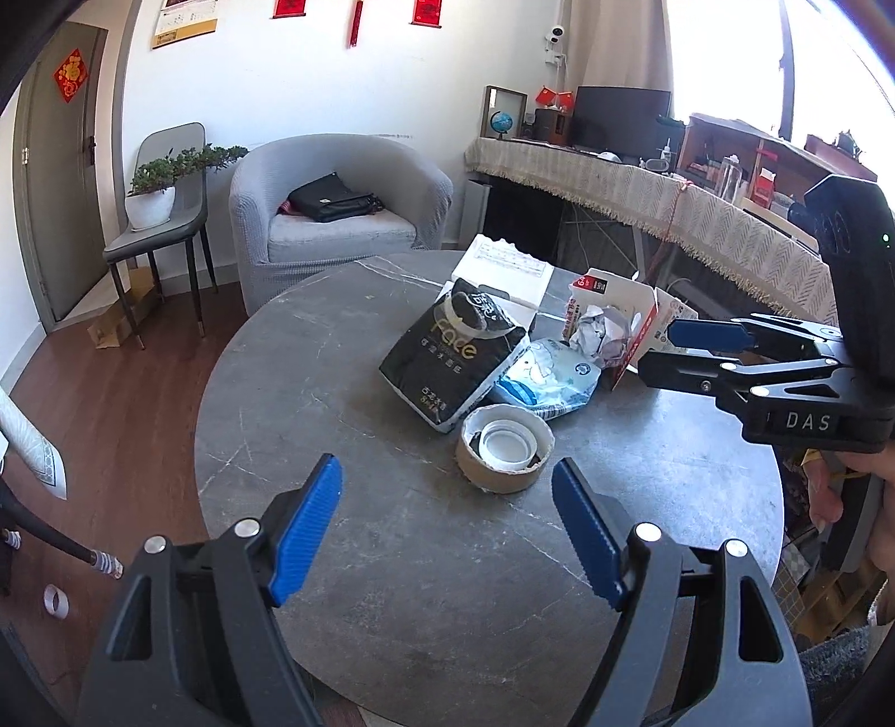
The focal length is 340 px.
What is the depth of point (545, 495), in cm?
16.6
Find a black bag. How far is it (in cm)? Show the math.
Position in the image: (453, 358)
Edges: (410, 406), (497, 303)
Span in pixels = √((497 - 410)² + (406 - 303)²) = 135 px
Real span ≈ 7.6 cm
Depth = focal length × real span / span in pixels = 340 × 7.6 / 135 = 19.1 cm
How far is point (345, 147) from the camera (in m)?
1.191
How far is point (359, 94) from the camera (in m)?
1.128
